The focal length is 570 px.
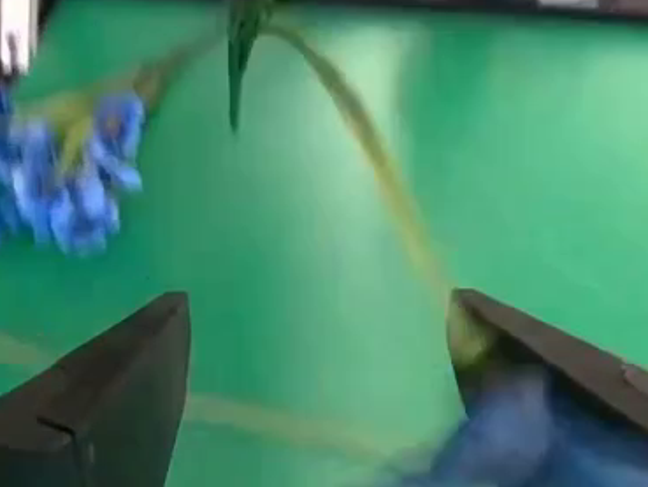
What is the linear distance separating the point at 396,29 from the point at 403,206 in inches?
8.29

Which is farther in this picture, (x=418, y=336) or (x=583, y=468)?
(x=418, y=336)

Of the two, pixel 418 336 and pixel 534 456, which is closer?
pixel 534 456

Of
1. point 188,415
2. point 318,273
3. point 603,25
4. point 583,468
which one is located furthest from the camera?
point 603,25

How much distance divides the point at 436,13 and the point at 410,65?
9.0 cm

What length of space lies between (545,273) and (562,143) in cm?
12.4

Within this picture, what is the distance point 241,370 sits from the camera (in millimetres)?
279

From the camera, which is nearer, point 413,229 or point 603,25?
point 413,229

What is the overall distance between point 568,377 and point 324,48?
0.432 metres

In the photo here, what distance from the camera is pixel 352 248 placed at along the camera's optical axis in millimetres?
336

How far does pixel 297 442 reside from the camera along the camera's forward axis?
0.259 m

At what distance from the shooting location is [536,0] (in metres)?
0.515

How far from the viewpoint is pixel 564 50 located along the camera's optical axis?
50.2 centimetres

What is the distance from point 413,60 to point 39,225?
32.1cm

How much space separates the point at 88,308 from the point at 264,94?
212mm

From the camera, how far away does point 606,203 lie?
385 millimetres

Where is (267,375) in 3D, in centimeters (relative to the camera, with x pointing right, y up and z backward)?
(-2.8, -6.4, -27.9)

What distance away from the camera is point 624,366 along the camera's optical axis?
8.0 centimetres

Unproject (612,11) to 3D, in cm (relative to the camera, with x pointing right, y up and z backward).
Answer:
(25.4, 20.6, -53.0)

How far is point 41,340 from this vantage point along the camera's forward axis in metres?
0.273

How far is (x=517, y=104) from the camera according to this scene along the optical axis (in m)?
0.443

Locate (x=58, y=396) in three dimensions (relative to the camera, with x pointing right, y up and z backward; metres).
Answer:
(-0.031, -0.018, -0.064)

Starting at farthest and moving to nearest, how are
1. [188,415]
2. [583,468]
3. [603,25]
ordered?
[603,25] > [188,415] > [583,468]
